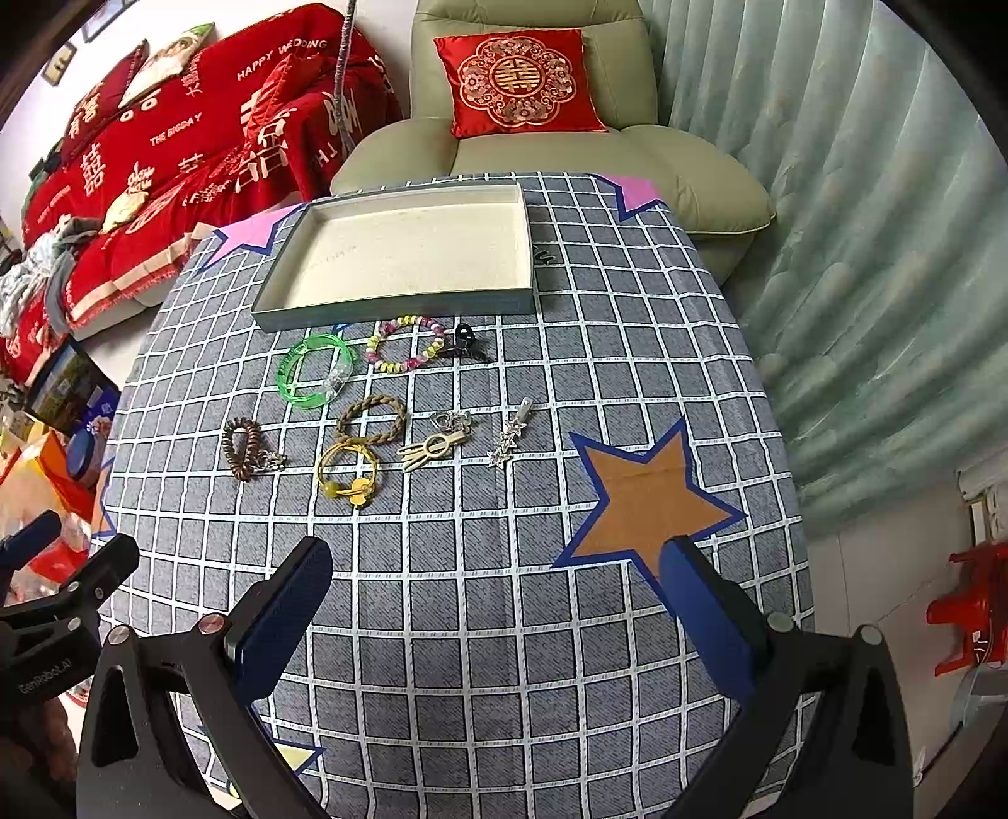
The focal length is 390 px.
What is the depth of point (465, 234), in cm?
44.3
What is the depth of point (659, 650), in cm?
25.3
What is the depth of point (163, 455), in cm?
33.2
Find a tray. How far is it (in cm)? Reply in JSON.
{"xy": [446, 248], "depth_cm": 43.1}
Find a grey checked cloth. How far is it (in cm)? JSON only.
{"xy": [467, 678], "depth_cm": 25.1}
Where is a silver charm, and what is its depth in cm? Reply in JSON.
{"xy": [505, 447], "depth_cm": 32.4}
